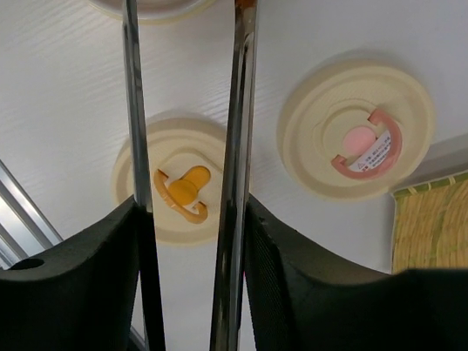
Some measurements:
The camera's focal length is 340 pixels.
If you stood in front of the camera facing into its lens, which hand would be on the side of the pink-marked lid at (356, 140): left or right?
Left.
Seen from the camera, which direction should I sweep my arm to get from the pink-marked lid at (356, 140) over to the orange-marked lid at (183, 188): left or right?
Left.
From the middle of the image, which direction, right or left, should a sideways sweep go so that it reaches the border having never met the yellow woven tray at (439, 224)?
Left.
